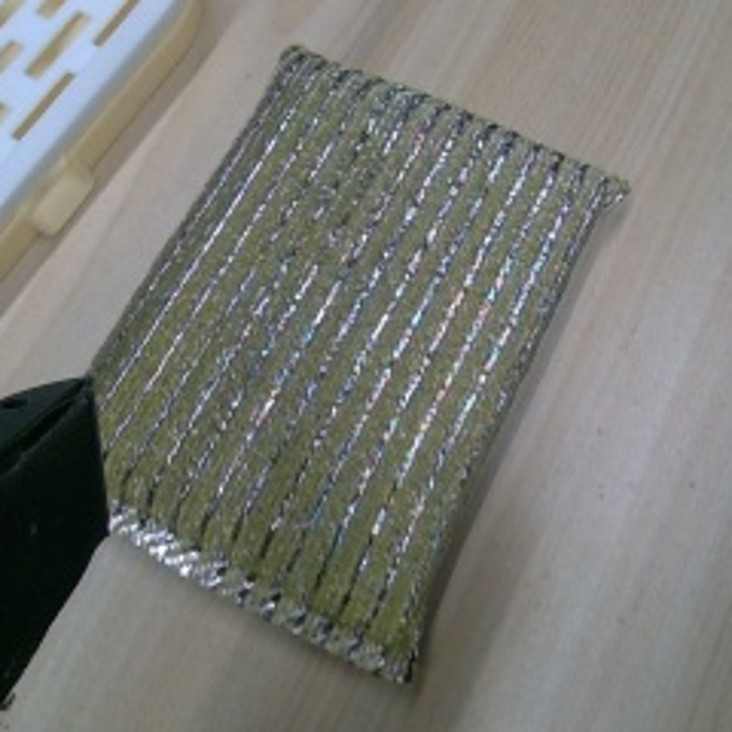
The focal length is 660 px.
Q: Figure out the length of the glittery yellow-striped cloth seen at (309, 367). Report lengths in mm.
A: 133mm.
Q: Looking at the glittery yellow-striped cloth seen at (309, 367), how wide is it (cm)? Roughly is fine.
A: 9cm.
